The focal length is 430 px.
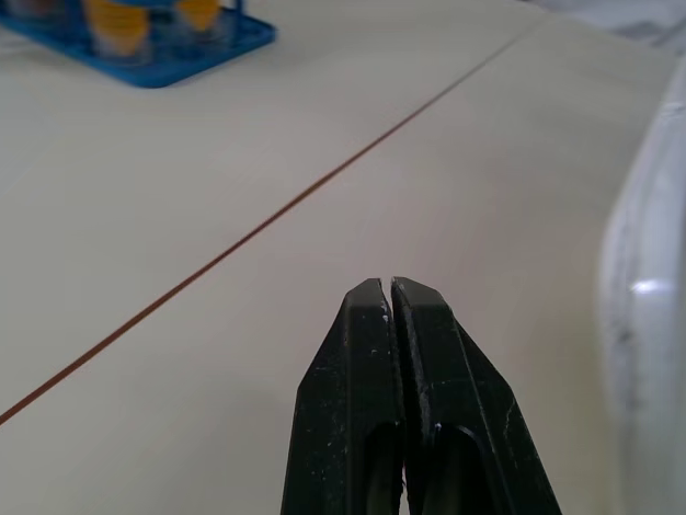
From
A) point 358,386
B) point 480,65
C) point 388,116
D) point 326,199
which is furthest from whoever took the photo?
point 480,65

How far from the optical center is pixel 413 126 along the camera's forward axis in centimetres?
25.6

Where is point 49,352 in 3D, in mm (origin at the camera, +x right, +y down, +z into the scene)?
(-87, 28, 126)

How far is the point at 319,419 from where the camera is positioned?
0.195 ft

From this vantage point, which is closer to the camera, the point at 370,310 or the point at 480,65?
the point at 370,310

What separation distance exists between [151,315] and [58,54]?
7.95 inches

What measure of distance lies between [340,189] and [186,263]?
0.261 ft

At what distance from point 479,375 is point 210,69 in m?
0.266

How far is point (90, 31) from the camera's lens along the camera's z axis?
0.237 m

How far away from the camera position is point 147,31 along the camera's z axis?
24.5 cm

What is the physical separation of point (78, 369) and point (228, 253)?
0.205 feet

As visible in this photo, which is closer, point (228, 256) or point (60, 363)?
point (60, 363)

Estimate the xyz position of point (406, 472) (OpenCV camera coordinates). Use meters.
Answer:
(0.010, 0.033, 0.066)

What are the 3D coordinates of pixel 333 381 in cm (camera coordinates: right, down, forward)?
(-0.1, 1.8, 6.4)

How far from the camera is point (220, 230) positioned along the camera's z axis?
172mm

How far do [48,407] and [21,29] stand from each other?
242 mm

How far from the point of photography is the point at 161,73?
0.242 meters

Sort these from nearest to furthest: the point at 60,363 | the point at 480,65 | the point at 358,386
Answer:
the point at 358,386, the point at 60,363, the point at 480,65

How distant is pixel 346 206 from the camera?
19.4 cm

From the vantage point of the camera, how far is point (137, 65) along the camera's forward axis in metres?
0.242

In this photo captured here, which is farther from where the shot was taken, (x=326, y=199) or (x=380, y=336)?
(x=326, y=199)

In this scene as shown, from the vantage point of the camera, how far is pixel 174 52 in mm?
259

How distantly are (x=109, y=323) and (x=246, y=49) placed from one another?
22.4 cm
